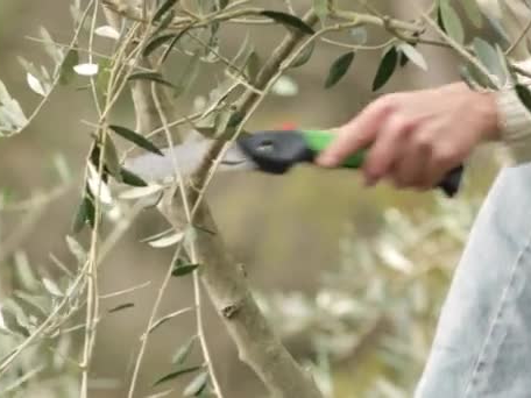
**Estimate the camera's range to the tool handle grip at pixel (x=310, y=149).**
196 centimetres

**distance camera the metal blade at pixel (x=184, y=161)**
204 centimetres

**Is the surface at (x=101, y=180) at a shallower depth than the surface at (x=526, y=240)? Return a boolean.**
True

